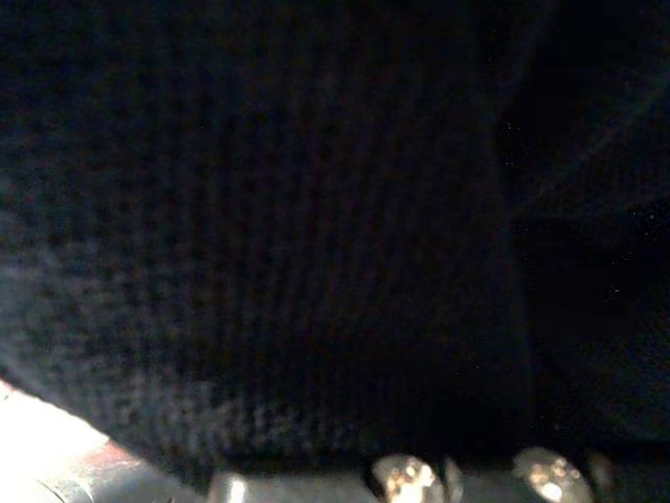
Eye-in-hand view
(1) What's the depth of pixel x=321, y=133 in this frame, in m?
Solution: 0.051 m, roughly.
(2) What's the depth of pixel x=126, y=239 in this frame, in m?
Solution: 0.060 m, roughly.
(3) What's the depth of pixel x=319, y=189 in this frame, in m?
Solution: 0.056 m, roughly.
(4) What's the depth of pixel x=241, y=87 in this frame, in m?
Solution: 0.047 m, roughly.
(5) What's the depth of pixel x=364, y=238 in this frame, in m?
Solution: 0.061 m, roughly.
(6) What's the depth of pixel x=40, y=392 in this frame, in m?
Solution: 0.064 m, roughly.
